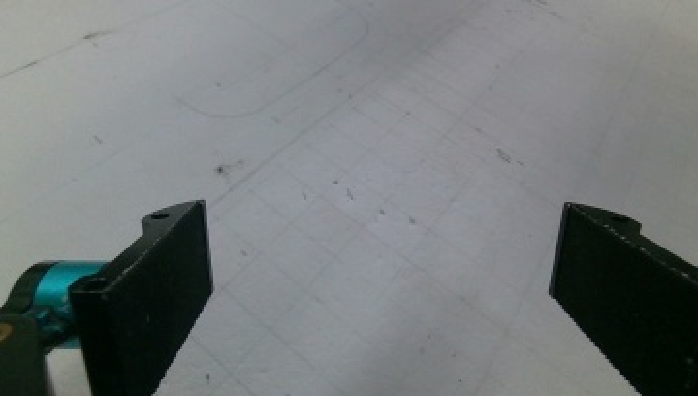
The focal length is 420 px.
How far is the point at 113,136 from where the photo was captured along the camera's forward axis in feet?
0.62

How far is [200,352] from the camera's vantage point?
5.56 inches

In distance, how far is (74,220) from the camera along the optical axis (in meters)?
0.16

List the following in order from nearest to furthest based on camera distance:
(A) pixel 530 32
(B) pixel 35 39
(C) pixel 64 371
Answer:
(C) pixel 64 371 → (B) pixel 35 39 → (A) pixel 530 32

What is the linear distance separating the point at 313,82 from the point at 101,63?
11.1cm

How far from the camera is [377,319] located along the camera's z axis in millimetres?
160

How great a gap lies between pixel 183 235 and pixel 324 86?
166 mm

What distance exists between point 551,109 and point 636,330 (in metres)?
0.21

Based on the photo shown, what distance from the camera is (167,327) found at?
3.08 inches

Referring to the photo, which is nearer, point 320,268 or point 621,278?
point 621,278

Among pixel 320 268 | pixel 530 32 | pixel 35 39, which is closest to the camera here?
pixel 320 268

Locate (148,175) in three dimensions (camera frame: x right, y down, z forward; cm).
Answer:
(-8.7, -1.0, 18.0)

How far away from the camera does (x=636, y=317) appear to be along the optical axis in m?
0.07

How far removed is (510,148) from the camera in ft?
0.76

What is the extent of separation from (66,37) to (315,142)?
14.8cm

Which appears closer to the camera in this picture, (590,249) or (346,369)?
(590,249)

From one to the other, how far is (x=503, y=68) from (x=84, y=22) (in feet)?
0.84

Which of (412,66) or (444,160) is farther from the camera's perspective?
(412,66)

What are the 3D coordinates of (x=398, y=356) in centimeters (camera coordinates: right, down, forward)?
(1.8, 5.7, 15.3)

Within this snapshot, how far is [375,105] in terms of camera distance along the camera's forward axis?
0.23 metres

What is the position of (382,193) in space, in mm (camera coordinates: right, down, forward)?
(16, -2, 197)

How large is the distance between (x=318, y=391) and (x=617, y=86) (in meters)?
0.28

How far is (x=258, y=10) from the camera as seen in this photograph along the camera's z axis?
0.882ft
